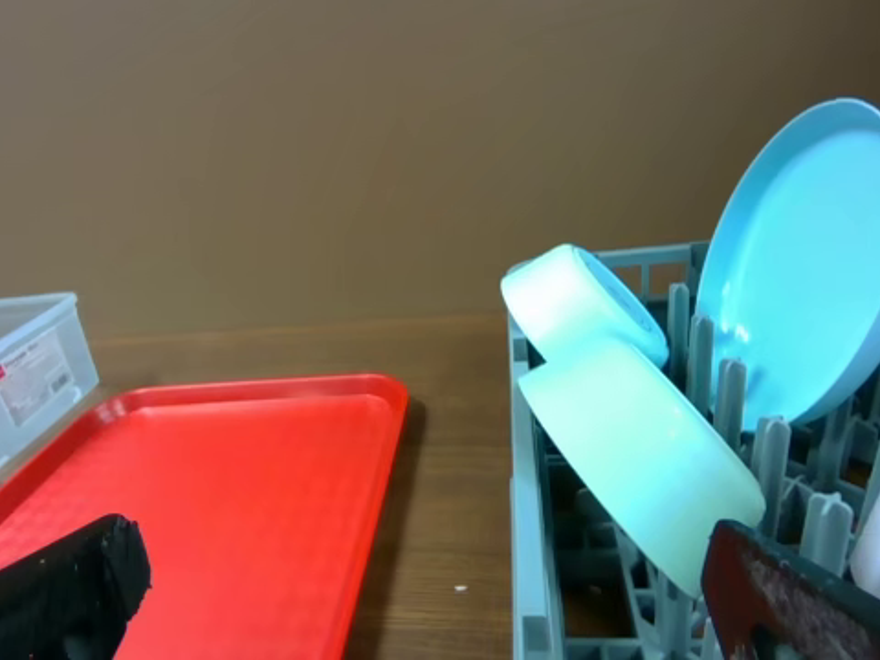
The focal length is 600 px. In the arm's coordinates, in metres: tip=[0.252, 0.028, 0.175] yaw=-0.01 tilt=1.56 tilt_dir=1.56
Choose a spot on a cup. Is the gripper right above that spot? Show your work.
Cup: pixel (655, 464)
Going straight down, the gripper lands: below the image
Gap right in the image: about 0.073 m
Gap up in the image: about 0.101 m
Image right, in the arm's axes = (cos(yaw), sin(yaw)) = (cos(-0.01), sin(-0.01)) = (1.000, -0.010)
Image up, in the arm's axes = (-sin(yaw), cos(yaw)) = (0.010, 1.000)
Move = gap right * image right + gap up * image up = 0.073 * (1.000, -0.010) + 0.101 * (0.010, 1.000) = (0.074, 0.100) m
New position = tip + move = (0.252, 0.028) + (0.074, 0.100) = (0.326, 0.128) m
Length of the move = sqrt(0.074^2 + 0.100^2) = 0.124 m
Lined up (within 0.02 m)? 0.124 >= 0.02, so no
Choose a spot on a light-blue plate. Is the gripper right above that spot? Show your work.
Light-blue plate: pixel (814, 264)
Going straight down, the gripper lands: below the image
Gap right in the image: about 0.214 m
Gap up in the image: about 0.251 m
Image right, in the arm's axes = (cos(yaw), sin(yaw)) = (cos(-0.01), sin(-0.01)) = (1.000, -0.010)
Image up, in the arm's axes = (-sin(yaw), cos(yaw)) = (0.010, 1.000)
Move = gap right * image right + gap up * image up = 0.214 * (1.000, -0.010) + 0.251 * (0.010, 1.000) = (0.217, 0.249) m
New position = tip + move = (0.252, 0.028) + (0.217, 0.249) = (0.469, 0.277) m
Length of the move = sqrt(0.217^2 + 0.249^2) = 0.330 m
Lined up (within 0.02 m)? 0.330 >= 0.02, so no
